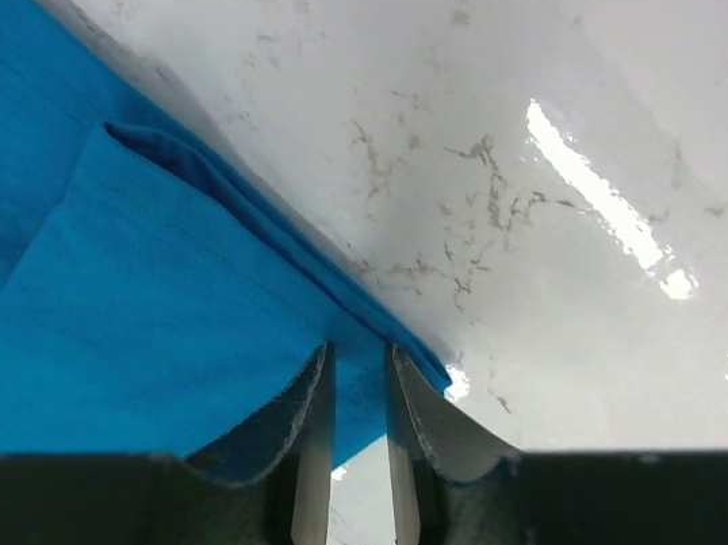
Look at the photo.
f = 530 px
**Which is closer: the surface at (374, 472), the surface at (510, 73)? Answer in JSON.**
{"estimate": "surface at (510, 73)"}

**Quick check: how far is the surface at (487, 319) from the surface at (451, 269)? (in meters) Answer in JSON.**
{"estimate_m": 0.018}

**How distant is the surface at (510, 73) from the surface at (386, 542)? (in meters) Answer in JSON.**
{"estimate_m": 0.164}

